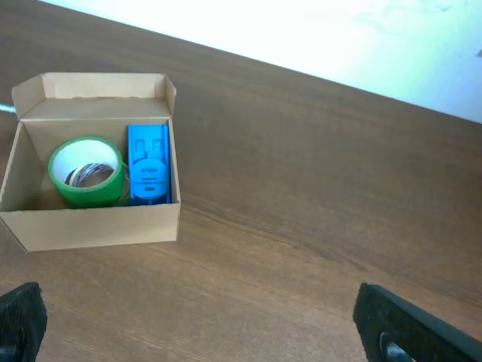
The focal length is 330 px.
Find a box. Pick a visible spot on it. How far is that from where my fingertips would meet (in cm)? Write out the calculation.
Where the fingertips would meet: at (202, 299), depth ≈ 9.5 cm
Box: at (72, 105), depth ≈ 45.0 cm
Ahead = object depth − fingertip depth = 45.0 − 9.5 = 35.5 cm
Right of the fingertips ≈ -18.0 cm
Down from the fingertips ≈ -13.8 cm
Distance = √(ahead² + right² + down²) = √(35.5² + (-18.0)² + (-13.8)²) = 42.1 cm
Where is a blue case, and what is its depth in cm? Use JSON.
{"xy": [149, 146], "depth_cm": 43.3}
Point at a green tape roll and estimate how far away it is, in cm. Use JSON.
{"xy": [83, 151], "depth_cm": 43.9}
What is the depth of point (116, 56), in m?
0.666
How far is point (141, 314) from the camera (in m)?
0.385
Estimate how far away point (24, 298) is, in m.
0.084
